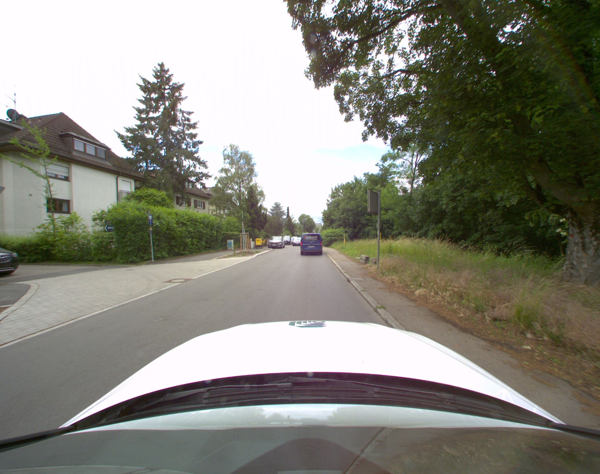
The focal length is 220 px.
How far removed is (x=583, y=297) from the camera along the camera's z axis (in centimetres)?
422

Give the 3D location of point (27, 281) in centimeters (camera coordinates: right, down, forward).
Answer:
(-995, 161, 808)

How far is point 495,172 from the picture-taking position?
7.09 m

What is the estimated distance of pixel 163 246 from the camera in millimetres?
15320

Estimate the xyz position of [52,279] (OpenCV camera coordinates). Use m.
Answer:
(-9.12, 1.58, 8.13)

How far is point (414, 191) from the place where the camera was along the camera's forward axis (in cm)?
2018

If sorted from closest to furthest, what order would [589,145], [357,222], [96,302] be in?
[589,145], [96,302], [357,222]

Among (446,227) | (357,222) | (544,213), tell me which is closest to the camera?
(544,213)

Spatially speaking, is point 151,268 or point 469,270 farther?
point 151,268

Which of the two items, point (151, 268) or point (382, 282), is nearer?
point (382, 282)

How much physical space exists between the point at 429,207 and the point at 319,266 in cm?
1759

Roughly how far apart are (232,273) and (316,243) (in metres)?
9.37

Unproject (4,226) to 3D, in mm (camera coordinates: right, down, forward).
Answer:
(-22199, -640, 16623)

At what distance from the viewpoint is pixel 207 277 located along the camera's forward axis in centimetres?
879

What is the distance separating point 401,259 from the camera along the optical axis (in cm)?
873

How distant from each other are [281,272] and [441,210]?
52.8ft

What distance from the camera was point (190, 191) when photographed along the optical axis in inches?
1412

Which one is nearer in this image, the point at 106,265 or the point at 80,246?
the point at 106,265

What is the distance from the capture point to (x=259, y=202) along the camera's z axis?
31.0 metres

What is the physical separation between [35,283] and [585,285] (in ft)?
51.0

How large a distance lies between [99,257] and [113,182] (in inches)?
522

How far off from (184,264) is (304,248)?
28.7ft

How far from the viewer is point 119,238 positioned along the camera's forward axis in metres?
13.1
